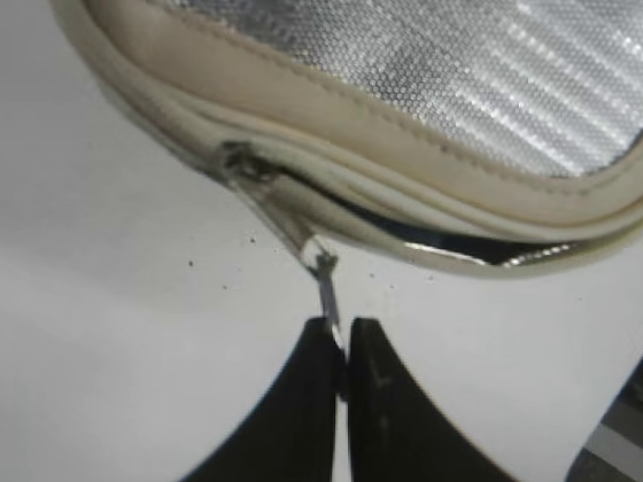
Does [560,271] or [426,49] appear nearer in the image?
[426,49]

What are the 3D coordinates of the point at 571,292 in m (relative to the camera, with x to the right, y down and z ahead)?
(0.123, 0.025, 0.279)

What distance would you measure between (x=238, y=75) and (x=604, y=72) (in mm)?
73

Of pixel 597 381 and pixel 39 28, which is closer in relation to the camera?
pixel 39 28

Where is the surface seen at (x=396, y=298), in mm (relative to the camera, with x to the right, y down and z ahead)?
(36, 28, 272)

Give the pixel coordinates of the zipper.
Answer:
[305, 189]

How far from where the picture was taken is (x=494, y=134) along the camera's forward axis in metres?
0.112

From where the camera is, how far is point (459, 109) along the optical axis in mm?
110

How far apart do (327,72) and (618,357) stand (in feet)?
0.821

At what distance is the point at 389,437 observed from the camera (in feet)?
0.253

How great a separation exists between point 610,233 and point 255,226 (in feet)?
0.540

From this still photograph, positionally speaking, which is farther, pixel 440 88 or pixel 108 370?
pixel 108 370

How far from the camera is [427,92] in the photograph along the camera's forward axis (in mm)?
109

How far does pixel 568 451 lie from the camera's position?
295mm

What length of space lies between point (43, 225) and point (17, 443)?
0.334 feet

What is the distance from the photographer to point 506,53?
0.109 m

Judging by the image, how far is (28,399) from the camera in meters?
0.264

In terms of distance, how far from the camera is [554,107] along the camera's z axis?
112mm
